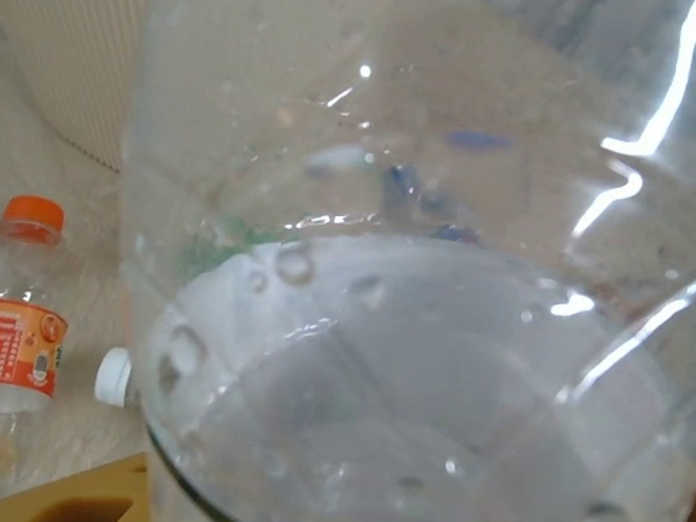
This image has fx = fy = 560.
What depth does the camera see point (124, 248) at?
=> 36.7 cm.
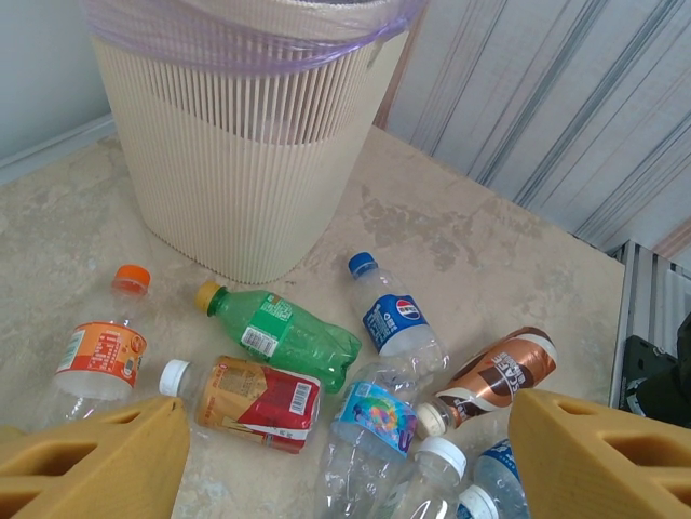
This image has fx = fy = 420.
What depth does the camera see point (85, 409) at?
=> 34.3 cm.
